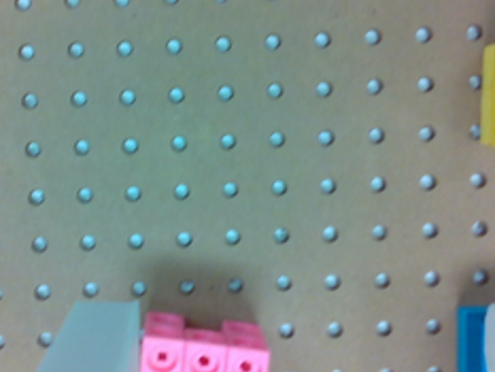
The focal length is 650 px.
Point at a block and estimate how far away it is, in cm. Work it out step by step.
Location: (205, 345)
Edges: (186, 356), (226, 358)
Size in the image = √((226 - 186)² + (358 - 356)²) = 40 px
Real size ≈ 1.9 cm
Distance = focal length · real size / size in the image = 650 · 1.9 / 40 = 30.9 cm
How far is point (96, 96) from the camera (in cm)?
33.6
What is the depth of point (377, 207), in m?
0.338
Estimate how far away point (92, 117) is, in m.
0.337
